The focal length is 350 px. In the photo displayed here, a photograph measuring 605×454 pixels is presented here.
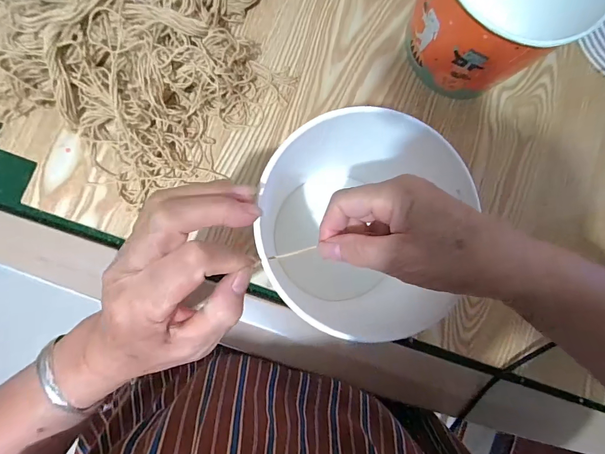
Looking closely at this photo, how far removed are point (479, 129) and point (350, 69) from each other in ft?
0.548

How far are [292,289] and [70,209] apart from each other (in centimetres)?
23.3

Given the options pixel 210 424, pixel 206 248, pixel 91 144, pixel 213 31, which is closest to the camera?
pixel 206 248

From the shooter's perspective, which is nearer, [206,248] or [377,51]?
[206,248]

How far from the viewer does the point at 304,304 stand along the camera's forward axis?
0.359 metres

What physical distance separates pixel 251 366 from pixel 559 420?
0.382 meters

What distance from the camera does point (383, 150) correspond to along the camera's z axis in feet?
1.003

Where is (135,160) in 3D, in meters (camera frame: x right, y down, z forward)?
(-0.161, -0.065, 0.364)

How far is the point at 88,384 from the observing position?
24.3 cm

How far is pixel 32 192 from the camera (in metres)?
0.374

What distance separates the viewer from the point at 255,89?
0.388 meters

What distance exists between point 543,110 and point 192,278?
448 millimetres

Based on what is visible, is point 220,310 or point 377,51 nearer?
point 220,310

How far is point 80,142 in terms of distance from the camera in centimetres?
37.7

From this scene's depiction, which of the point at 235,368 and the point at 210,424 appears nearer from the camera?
the point at 210,424

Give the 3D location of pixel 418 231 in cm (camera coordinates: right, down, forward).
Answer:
(6.8, 0.3, 20.1)

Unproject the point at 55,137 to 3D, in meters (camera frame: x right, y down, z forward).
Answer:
(-0.243, -0.089, 0.380)

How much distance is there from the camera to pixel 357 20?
1.331 feet

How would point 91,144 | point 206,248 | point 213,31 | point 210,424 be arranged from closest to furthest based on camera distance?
point 206,248, point 210,424, point 213,31, point 91,144

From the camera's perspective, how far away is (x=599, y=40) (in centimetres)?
39.0

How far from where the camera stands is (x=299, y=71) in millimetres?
396

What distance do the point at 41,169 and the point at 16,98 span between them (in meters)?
0.066

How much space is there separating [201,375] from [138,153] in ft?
0.727
